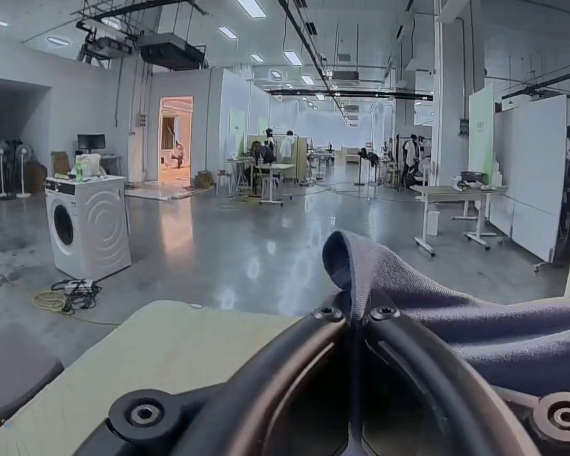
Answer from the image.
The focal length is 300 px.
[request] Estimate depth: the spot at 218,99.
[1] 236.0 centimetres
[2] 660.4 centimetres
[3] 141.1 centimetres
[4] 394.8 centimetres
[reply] [2]
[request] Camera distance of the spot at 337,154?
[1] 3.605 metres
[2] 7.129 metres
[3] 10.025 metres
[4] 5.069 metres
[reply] [2]
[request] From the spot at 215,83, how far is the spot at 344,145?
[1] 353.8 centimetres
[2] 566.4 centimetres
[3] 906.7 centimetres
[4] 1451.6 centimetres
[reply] [1]
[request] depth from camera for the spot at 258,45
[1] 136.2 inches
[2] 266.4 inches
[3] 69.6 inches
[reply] [2]
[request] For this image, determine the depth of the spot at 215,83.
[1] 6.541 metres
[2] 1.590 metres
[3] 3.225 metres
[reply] [1]
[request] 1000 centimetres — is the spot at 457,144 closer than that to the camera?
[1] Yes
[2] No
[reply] [1]
